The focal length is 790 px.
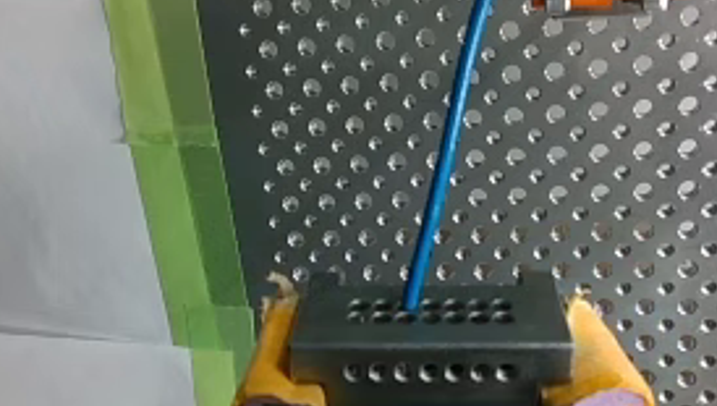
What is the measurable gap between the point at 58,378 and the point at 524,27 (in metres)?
0.348

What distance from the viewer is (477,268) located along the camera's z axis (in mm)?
407

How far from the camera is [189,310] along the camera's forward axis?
0.455m

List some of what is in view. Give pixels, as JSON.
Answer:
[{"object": "connector", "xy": [430, 378]}, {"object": "cable", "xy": [454, 121]}]

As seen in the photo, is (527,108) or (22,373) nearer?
(527,108)

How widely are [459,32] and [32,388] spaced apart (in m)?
0.345

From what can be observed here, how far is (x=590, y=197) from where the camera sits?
1.241ft

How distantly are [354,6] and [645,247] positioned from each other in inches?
7.23

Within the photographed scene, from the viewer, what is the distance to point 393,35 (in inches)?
14.97

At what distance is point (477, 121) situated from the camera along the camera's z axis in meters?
0.384

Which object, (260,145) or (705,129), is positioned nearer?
(705,129)

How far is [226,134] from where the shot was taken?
16.44 inches

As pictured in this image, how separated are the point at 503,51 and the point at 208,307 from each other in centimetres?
21.8

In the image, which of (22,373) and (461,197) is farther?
(22,373)

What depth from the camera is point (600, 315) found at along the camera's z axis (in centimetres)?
39.4

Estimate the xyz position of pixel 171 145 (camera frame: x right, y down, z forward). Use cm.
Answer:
(-9.9, -3.0, 42.7)

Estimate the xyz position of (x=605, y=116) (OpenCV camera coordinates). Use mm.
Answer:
(116, -41, 365)

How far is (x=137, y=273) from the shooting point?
17.99 inches
